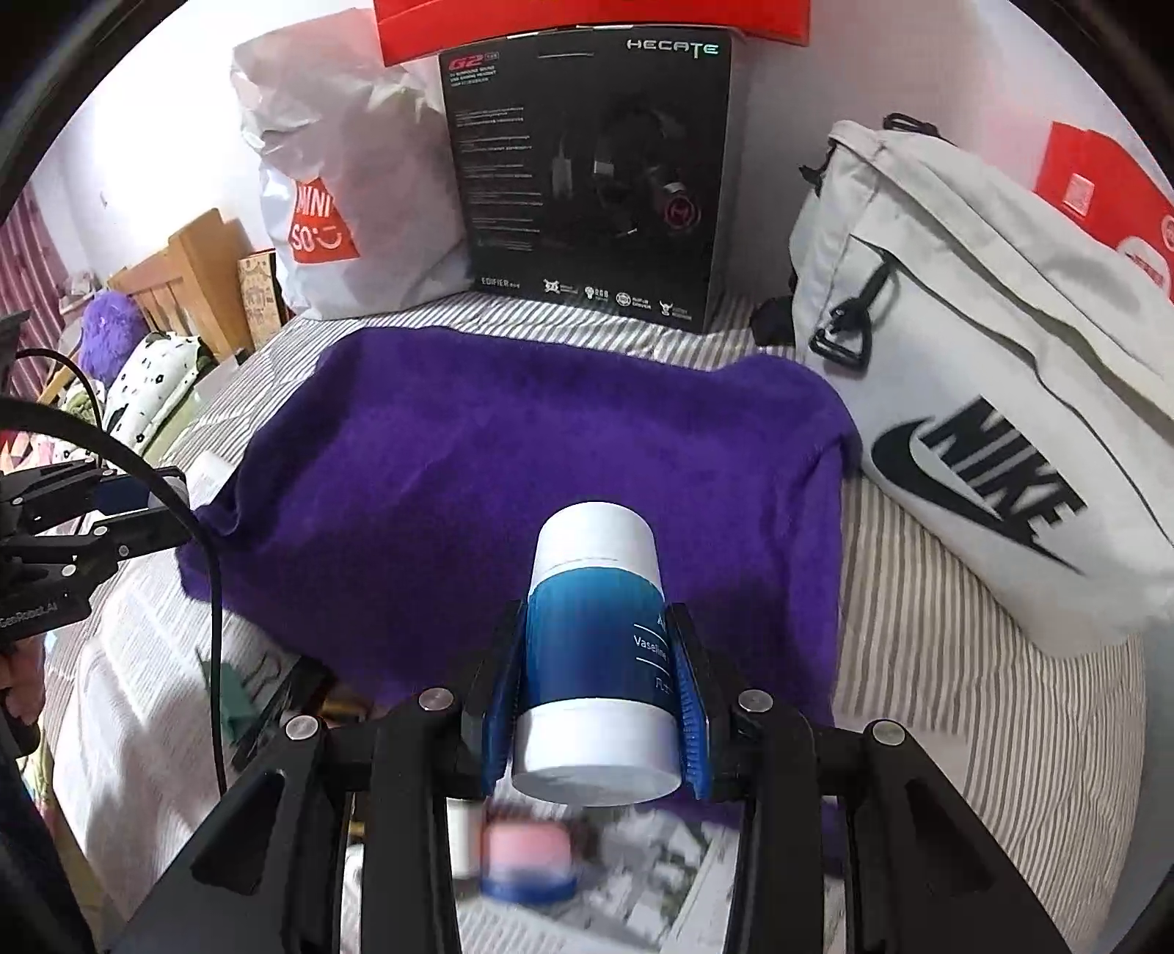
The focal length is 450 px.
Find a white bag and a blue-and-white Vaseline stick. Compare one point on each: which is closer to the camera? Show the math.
White bag: pixel (360, 207), depth ≈ 25.5 cm
Blue-and-white Vaseline stick: pixel (596, 730), depth ≈ 7.6 cm
Depths: 7.6 < 25.5
Closer to the camera: blue-and-white Vaseline stick
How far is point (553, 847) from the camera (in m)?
0.129
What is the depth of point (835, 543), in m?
0.178
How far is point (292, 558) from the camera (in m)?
0.214
